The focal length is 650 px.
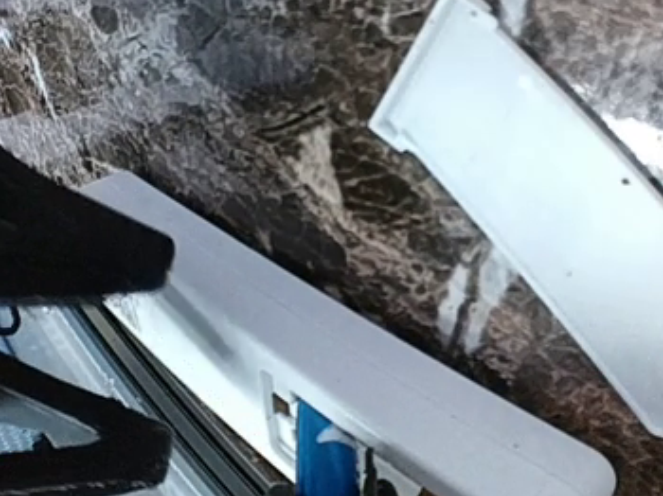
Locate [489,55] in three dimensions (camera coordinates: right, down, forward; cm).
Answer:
(2.0, -2.3, 7.6)

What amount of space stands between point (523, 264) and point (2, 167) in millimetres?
89

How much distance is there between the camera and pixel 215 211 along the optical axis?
0.489 feet

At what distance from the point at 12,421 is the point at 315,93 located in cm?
9.6

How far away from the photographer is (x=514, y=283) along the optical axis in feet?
0.296

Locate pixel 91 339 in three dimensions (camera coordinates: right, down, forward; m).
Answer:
(-0.118, 0.047, 0.305)

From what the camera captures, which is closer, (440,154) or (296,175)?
(440,154)

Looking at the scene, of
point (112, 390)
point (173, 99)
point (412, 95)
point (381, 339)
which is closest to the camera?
point (412, 95)

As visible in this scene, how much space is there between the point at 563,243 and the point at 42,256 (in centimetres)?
7.2

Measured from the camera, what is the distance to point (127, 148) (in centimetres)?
17.5

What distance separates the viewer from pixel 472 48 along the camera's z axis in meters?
0.077

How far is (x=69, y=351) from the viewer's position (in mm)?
344

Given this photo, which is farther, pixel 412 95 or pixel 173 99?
pixel 173 99

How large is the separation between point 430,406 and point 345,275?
3.3cm

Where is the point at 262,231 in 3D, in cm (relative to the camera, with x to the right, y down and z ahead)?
(-1.5, -0.3, 13.7)

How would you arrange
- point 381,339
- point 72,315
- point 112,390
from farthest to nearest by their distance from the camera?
point 72,315, point 112,390, point 381,339

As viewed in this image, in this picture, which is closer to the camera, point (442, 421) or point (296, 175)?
point (442, 421)

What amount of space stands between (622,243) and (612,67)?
21 mm

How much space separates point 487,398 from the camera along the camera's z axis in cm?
9.7

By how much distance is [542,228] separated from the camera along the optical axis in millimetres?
81

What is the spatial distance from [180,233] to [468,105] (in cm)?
7.9

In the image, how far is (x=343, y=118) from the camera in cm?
10.3

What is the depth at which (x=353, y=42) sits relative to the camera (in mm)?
94
